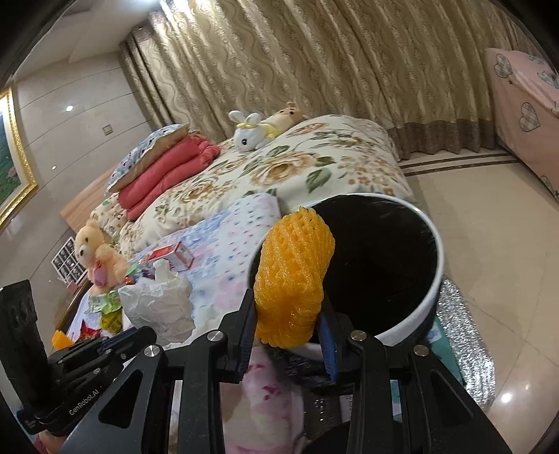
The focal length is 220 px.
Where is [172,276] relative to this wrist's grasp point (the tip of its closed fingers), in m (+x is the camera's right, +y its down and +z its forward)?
(-0.100, -0.004, 0.042)

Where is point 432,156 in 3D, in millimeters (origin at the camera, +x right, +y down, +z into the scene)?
(1066, -596, 1193)

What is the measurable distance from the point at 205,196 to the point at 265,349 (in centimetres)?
55.9

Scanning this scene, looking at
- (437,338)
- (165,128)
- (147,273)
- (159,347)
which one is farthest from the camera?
(165,128)

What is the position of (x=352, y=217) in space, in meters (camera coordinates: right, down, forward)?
(0.090, -0.029, 0.274)

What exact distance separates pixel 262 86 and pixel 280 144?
0.98 meters

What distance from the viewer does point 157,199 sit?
2.838 ft

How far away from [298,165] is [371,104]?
43.15 inches

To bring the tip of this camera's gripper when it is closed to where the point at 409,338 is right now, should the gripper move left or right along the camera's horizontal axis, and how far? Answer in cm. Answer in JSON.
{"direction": "right", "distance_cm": 9.8}

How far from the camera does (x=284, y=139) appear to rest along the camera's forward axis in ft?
2.21

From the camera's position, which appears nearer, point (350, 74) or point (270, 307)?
point (270, 307)

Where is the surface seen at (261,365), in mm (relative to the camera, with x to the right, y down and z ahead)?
(-21, 117, 174)

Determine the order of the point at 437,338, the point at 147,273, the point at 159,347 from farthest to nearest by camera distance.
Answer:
1. the point at 147,273
2. the point at 437,338
3. the point at 159,347

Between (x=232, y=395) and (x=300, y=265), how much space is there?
0.15 m

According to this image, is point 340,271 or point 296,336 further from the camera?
point 340,271

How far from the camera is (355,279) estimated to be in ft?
1.02

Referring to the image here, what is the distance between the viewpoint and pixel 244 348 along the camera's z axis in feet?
0.25

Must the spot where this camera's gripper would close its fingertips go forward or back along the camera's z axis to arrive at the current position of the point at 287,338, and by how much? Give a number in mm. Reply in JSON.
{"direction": "back", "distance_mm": 18}

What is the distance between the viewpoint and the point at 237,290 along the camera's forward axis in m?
0.26

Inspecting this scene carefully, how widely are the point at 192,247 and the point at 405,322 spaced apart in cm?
41.4

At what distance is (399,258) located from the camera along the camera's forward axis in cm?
24.5

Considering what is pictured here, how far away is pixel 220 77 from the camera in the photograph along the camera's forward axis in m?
1.22

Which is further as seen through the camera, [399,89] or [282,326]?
[399,89]

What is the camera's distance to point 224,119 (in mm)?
1447

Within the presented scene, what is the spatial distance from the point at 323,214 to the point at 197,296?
0.699 ft

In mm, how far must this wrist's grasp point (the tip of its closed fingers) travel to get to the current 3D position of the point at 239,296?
141

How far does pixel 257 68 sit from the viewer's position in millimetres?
1141
